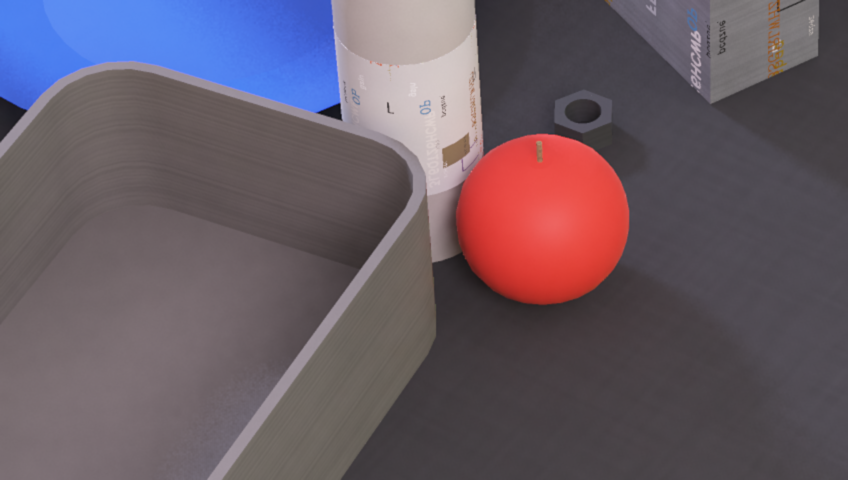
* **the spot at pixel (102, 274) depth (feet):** 5
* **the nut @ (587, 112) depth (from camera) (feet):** 6
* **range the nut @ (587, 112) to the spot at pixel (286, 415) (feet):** 1
